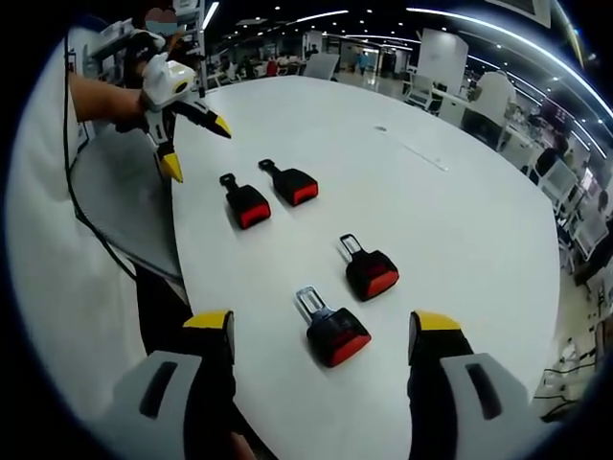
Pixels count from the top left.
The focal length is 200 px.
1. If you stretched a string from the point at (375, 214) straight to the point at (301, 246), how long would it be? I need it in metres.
~0.136 m
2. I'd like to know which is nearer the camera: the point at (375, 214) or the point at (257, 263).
The closer one is the point at (257, 263).
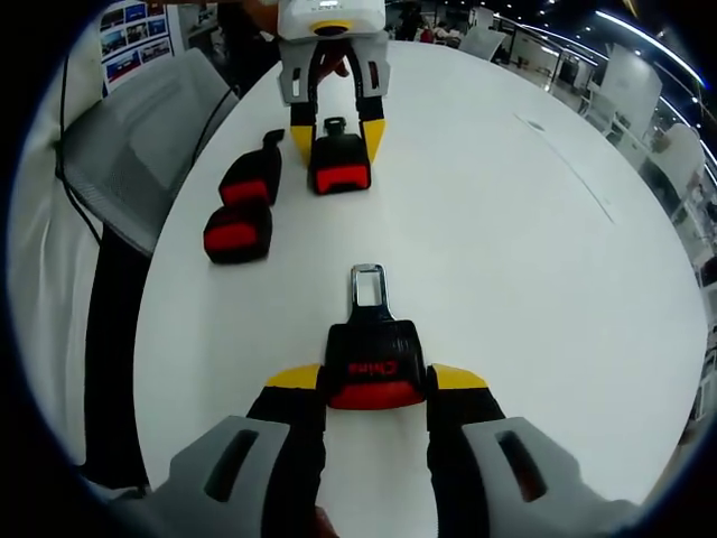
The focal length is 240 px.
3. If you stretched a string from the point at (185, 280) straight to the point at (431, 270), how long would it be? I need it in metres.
~0.200 m
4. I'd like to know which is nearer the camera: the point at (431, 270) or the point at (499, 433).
The closer one is the point at (499, 433).
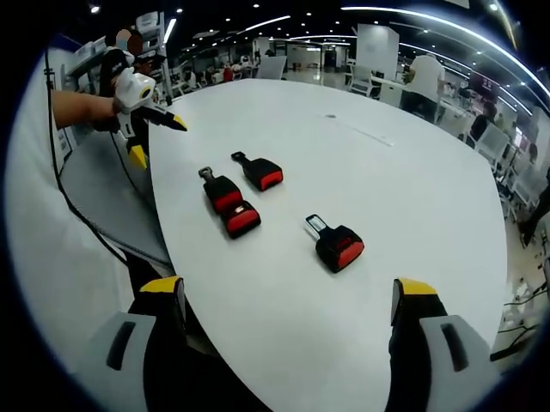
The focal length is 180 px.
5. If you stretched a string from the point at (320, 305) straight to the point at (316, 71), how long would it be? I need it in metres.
~5.397 m
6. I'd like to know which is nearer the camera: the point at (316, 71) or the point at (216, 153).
The closer one is the point at (216, 153).
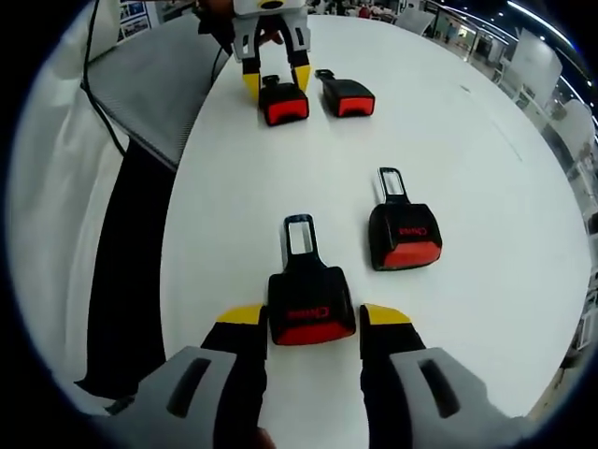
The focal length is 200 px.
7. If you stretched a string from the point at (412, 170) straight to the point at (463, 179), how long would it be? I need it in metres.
~0.081 m
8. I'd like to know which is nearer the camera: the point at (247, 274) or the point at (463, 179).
The closer one is the point at (247, 274).
